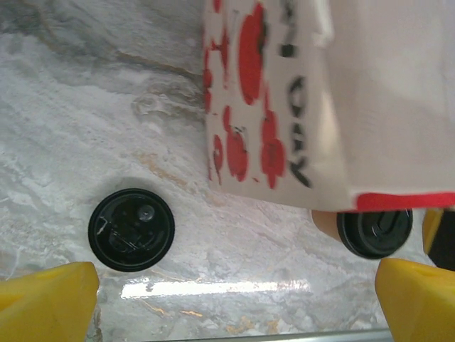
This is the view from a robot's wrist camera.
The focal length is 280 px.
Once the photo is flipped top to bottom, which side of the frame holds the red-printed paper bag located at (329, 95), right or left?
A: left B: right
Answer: B
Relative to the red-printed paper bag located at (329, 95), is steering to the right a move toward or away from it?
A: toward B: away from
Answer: A
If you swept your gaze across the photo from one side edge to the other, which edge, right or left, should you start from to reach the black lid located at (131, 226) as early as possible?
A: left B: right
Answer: A
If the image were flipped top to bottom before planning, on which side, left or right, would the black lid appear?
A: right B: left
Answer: B
